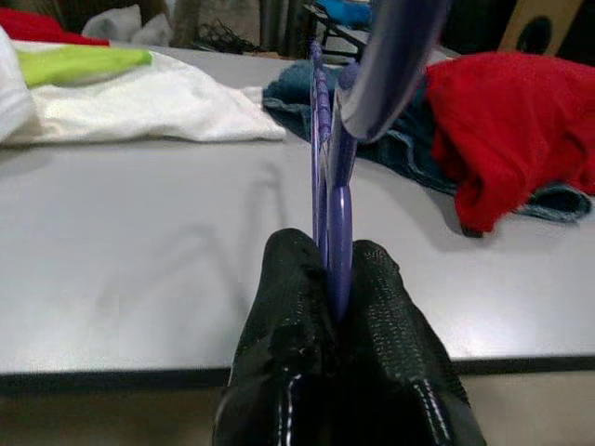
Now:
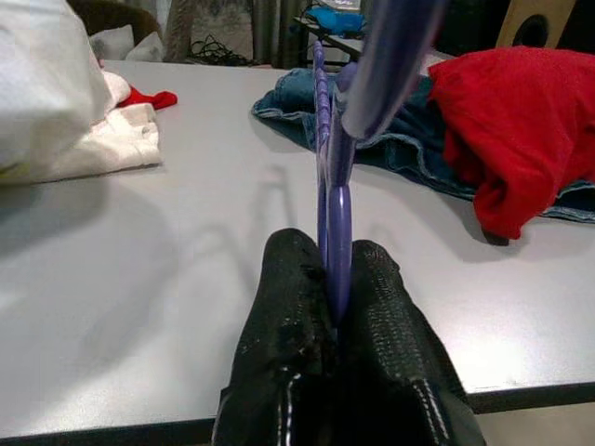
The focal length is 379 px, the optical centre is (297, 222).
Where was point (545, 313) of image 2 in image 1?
[506, 299]
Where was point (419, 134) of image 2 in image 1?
[412, 131]
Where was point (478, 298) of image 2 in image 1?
[448, 284]
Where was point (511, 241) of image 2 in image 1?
[485, 234]
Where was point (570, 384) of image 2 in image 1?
[517, 358]
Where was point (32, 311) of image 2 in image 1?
[54, 274]
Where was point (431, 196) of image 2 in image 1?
[418, 190]
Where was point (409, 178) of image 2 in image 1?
[399, 173]
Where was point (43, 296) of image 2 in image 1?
[63, 262]
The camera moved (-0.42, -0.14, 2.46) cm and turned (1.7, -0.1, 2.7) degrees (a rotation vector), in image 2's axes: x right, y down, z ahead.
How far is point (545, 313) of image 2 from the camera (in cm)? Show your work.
Same point in image 1: (506, 299)
Lens distortion: small
With the camera's turn undone = (506, 299) rotated by (-1.7, 0.1, -2.7) degrees = (512, 301)
Parallax in x = 512 - 545 = -33 px
Pixels from centre = 512 - 297 = 215 px
Depth = (focal length * move right - pixels from centre * move ahead) / parallax = (379 * (-0.42) - 215 * 2.46) / (-33) = (-159.18 - 528.9) / (-33) = -688.08 / (-33) = 20.9 cm
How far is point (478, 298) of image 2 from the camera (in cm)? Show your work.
Same point in image 1: (448, 284)
Lens distortion: small
With the camera's turn undone = (448, 284) rotated by (-1.7, 0.1, -2.7) degrees = (453, 288)
Parallax in x = 453 - 478 = -25 px
Pixels from centre = 453 - 297 = 156 px
Depth = (focal length * move right - pixels from centre * move ahead) / parallax = (379 * (-0.42) - 156 * 2.46) / (-25) = (-159.18 - 383.76) / (-25) = -542.94 / (-25) = 21.7 cm
